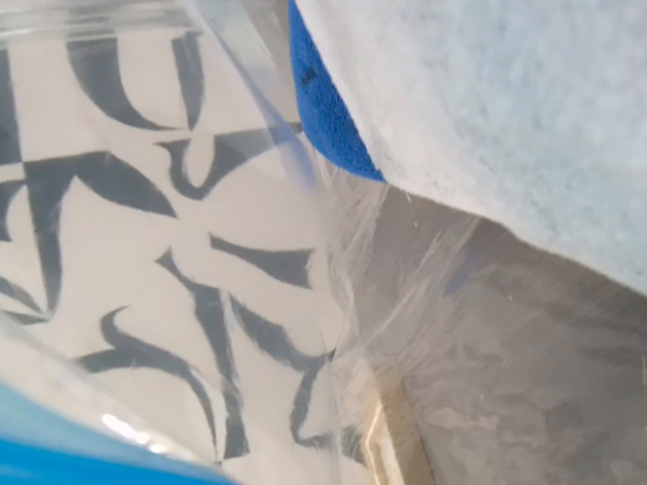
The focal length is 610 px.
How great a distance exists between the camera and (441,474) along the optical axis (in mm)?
403

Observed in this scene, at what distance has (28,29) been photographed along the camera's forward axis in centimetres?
74.2

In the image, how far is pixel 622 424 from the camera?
17.4cm

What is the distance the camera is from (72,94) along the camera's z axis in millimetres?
768

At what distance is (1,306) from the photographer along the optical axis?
690 mm

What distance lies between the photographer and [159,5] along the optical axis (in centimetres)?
73.4

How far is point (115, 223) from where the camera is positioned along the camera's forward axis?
0.75 metres

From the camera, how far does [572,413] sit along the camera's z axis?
0.20 meters
